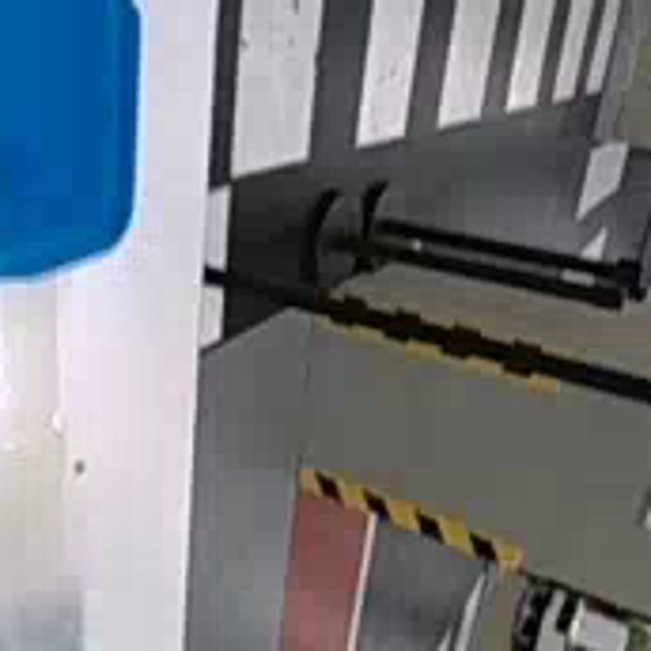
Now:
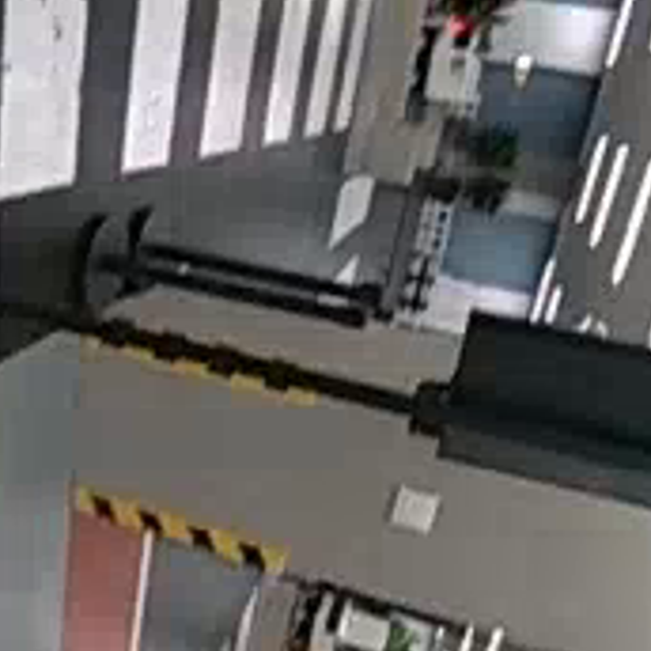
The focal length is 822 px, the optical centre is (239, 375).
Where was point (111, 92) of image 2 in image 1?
[347, 63]
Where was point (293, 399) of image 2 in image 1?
[537, 385]
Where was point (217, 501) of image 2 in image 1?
[448, 493]
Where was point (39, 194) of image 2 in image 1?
[274, 172]
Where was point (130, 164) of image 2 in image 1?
[365, 137]
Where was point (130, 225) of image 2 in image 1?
[364, 200]
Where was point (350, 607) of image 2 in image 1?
[583, 608]
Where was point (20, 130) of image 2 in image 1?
[256, 106]
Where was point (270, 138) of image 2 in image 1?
[514, 104]
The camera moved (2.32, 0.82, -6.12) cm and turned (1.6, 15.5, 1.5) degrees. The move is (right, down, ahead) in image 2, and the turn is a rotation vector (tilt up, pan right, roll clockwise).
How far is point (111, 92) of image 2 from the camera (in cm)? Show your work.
Match in image 1: (347, 63)
Lens distortion: small
With the camera's turn undone = (347, 63) rotated by (-1.6, -15.5, -1.5) degrees = (115, 89)
Shift in x = 115 - 111 = 4 px, too small to triangulate
Depth ~ 246.8 cm
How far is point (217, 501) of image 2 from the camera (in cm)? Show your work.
Match in image 1: (448, 493)
Lens distortion: small
With the camera's turn undone = (448, 493) rotated by (-1.6, -15.5, -1.5) degrees = (225, 510)
Shift in y = 510 - 501 = 9 px, too small to triangulate
Depth ~ 275.2 cm
